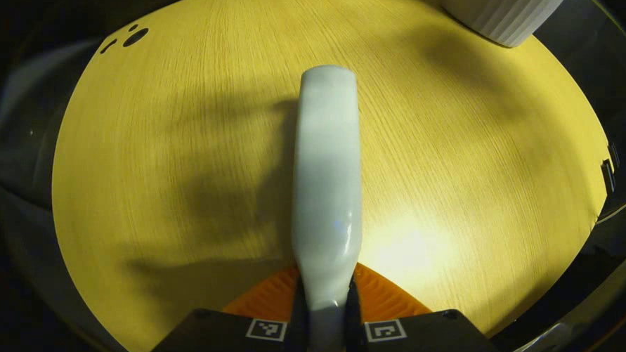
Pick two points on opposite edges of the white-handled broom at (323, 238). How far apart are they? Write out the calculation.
True span ≈ 3.5 cm
Opposite edges: (292, 238), (361, 238)
Span in pixels = 361 - 292 = 69 px
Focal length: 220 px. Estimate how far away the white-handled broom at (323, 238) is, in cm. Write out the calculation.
Depth = focal length × true span / span in pixels = 220 × 3.5 / 69 = 11.2 cm
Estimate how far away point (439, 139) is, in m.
0.176
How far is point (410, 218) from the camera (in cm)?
15.7
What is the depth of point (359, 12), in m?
0.229
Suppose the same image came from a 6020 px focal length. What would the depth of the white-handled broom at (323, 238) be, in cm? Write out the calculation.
Depth = focal length × true span / span in pixels = 6020 × 3.5 / 69 = 305.4 cm
